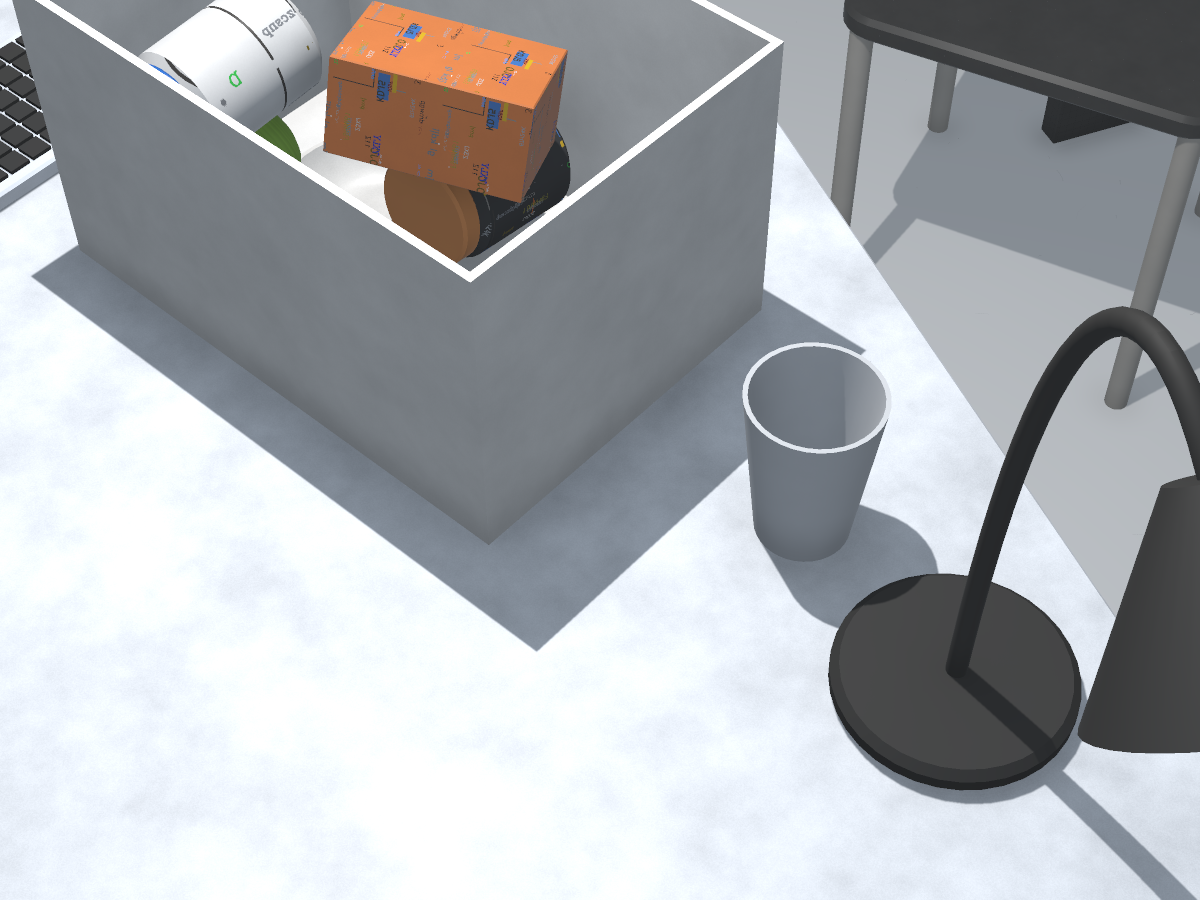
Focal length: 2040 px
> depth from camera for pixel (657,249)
approximately 1.18 meters
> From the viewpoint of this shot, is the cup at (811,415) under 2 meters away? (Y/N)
Y
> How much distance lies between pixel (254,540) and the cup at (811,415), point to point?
approximately 0.34 meters
